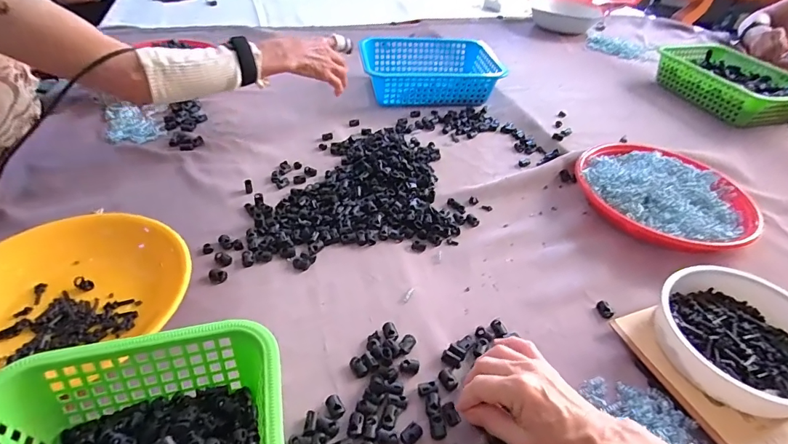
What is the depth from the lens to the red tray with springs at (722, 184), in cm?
63.2
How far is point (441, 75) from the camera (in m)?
0.890
